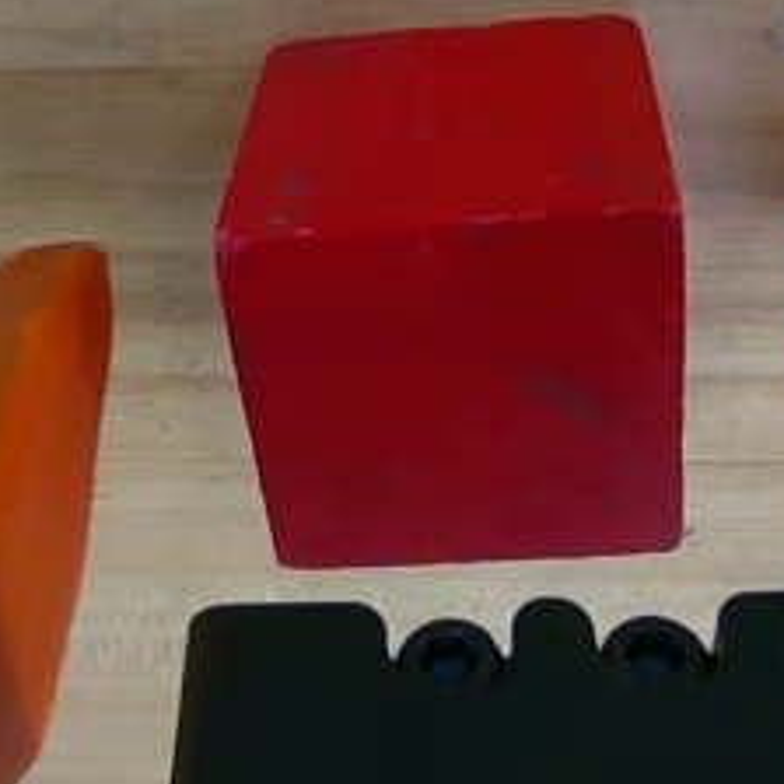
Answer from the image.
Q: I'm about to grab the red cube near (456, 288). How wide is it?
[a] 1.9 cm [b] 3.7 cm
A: [b]
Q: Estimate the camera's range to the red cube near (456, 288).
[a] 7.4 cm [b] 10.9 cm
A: [b]
